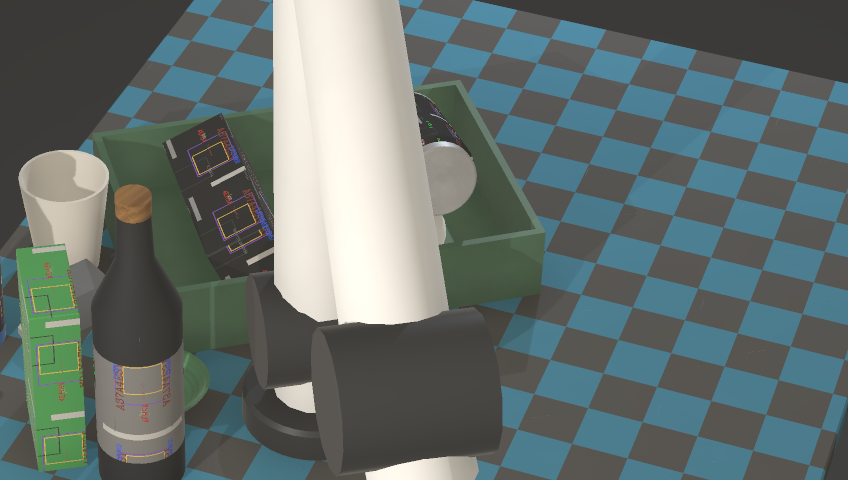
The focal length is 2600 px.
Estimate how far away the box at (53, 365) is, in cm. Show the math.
Physical size ≈ 19.8 cm
Edge pixels: (45, 246), (60, 468)
Apparent size = √((60 - 45)² + (468 - 246)²) = 223 px
Depth = focal length × physical size / apparent size = 2600 × 19.8 / 223 = 230.9 cm
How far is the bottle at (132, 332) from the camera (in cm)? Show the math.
Physical size ≈ 7.5 cm
Edge pixels: (92, 333), (182, 331)
Apparent size = √((182 - 92)² + (333 - 331)²) = 90 px
Depth = focal length × physical size / apparent size = 2600 × 7.5 / 90 = 216.7 cm
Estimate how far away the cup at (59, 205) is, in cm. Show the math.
Physical size ≈ 7.5 cm
Edge pixels: (24, 202), (104, 211)
Apparent size = √((104 - 24)² + (211 - 202)²) = 81 px
Depth = focal length × physical size / apparent size = 2600 × 7.5 / 81 = 240.7 cm
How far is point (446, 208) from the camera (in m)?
2.458
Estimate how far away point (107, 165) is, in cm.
250.6
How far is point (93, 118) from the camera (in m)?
3.820
